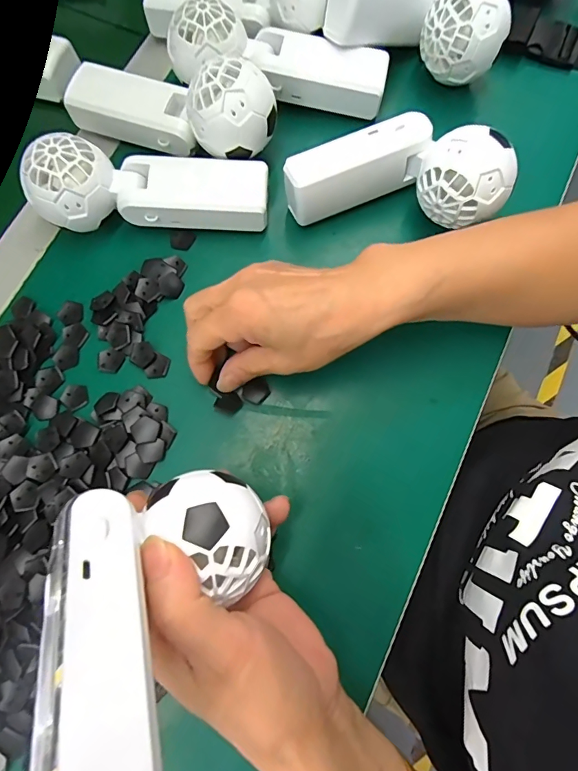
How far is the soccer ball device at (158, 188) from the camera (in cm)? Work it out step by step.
Edge pixels: (21, 182), (267, 182)
Real size ≈ 18.0 cm
Size in the image = 267 - 21 = 246 px
Focal length ≈ 420 px
Depth = focal length · real size / size in the image = 420 · 18.0 / 246 = 30.7 cm
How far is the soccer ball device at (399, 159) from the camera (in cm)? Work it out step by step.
Edge pixels: (283, 166), (518, 172)
Real size ≈ 16.9 cm
Size in the image = √((518 - 283)² + (172 - 166)²) = 235 px
Depth = focal length · real size / size in the image = 420 · 16.9 / 235 = 30.2 cm
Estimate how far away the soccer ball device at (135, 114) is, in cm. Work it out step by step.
Edge pixels: (62, 98), (192, 132)
Real size ≈ 10.1 cm
Size in the image = √((192 - 62)² + (132 - 98)²) = 134 px
Depth = focal length · real size / size in the image = 420 · 10.1 / 134 = 31.7 cm
